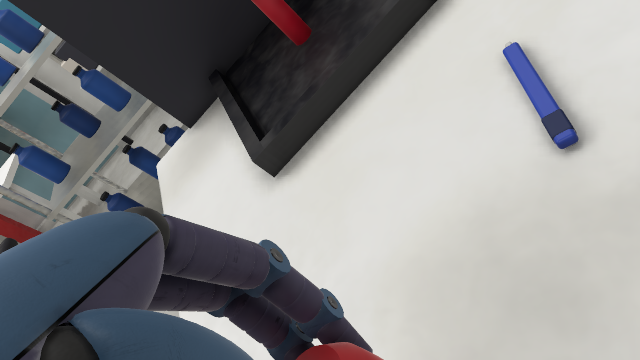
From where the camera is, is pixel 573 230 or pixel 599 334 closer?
pixel 599 334

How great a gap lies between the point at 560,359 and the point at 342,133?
31.1cm

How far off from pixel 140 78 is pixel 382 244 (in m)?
0.546

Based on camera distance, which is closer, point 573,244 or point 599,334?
point 599,334

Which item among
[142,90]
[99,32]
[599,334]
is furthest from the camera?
[142,90]

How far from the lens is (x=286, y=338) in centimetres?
19.3

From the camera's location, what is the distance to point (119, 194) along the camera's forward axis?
6.713ft

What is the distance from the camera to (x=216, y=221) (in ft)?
1.953

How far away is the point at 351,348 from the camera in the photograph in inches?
6.46

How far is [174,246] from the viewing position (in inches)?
5.32

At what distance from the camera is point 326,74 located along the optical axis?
20.79 inches

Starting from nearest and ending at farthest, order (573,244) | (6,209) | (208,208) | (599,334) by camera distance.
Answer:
1. (599,334)
2. (573,244)
3. (208,208)
4. (6,209)

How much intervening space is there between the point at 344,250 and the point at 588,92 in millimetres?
224

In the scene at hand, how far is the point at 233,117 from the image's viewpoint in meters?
0.639

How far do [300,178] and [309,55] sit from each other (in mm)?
191

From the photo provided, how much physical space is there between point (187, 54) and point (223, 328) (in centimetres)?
47.3

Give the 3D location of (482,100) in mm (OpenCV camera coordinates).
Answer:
(137, -67, 398)

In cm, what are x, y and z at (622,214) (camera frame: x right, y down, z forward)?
(17.7, 2.0, 27.7)

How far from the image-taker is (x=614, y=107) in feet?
1.034

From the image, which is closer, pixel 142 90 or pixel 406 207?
pixel 406 207

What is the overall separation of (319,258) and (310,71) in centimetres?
26.5

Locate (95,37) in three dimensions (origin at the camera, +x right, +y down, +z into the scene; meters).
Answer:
(-0.336, -0.213, 0.708)

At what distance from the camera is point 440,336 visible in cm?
31.3
